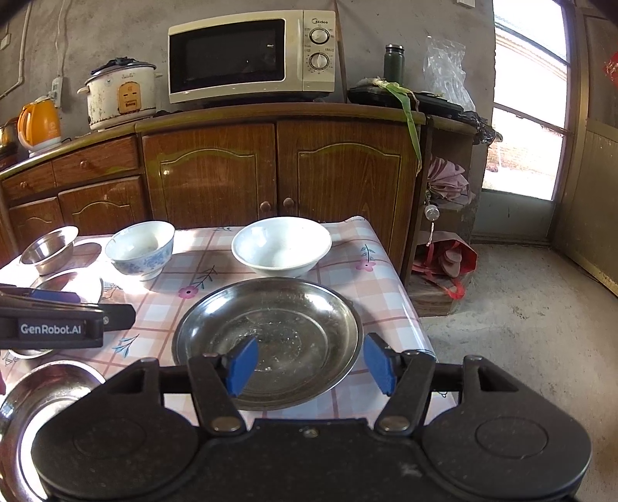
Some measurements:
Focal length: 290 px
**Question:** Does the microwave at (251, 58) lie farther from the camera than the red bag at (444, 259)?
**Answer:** no

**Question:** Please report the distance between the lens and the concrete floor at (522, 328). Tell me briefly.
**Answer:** It's 927 millimetres away.

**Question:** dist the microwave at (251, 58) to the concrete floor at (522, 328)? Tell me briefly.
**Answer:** The distance is about 1334 millimetres.

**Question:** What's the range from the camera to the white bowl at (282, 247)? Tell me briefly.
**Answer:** It's 490 millimetres away.

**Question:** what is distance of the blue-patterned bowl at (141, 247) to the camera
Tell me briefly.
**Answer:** It's about 459 millimetres away.

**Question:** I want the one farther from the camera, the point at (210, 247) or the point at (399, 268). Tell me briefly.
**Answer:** Farther: the point at (399, 268)

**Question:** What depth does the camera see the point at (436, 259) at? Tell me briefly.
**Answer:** Its depth is about 1038 millimetres.

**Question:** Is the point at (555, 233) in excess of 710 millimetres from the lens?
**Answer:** yes

